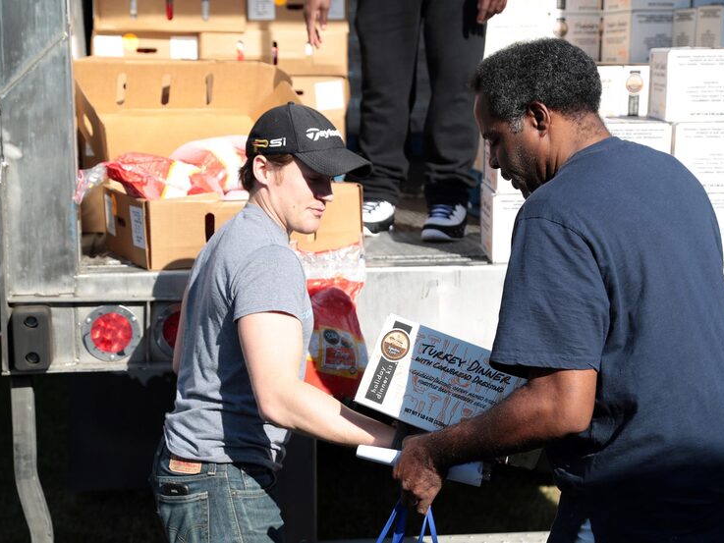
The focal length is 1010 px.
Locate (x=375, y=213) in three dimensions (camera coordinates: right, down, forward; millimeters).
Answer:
(49, -209, 3649)

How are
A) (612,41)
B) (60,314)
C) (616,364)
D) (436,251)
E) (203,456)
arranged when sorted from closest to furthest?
(616,364), (203,456), (60,314), (436,251), (612,41)

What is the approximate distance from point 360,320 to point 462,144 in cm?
121

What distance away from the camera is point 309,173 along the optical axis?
225cm

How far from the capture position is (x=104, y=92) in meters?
3.56

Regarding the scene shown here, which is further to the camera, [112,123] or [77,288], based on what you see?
[112,123]

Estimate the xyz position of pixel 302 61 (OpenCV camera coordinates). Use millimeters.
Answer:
(-248, -869, 4190)

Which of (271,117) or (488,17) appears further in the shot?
(488,17)

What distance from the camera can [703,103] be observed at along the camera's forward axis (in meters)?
3.16

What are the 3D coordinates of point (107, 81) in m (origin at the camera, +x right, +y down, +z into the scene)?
(-0.89, -0.67, 3.54)

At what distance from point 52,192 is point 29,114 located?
0.69 feet

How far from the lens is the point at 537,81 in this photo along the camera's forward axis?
191cm

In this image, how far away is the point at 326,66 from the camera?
4.20 m

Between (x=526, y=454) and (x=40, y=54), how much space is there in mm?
1581

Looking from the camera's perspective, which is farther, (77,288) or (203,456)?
(77,288)

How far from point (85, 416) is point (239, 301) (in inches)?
71.4

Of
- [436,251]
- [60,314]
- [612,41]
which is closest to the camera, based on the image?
[60,314]

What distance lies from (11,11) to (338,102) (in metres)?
1.79

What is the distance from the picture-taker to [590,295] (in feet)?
5.77

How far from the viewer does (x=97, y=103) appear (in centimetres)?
357

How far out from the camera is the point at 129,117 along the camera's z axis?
11.6ft

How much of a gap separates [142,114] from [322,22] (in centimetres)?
80

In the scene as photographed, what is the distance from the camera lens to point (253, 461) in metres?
2.19
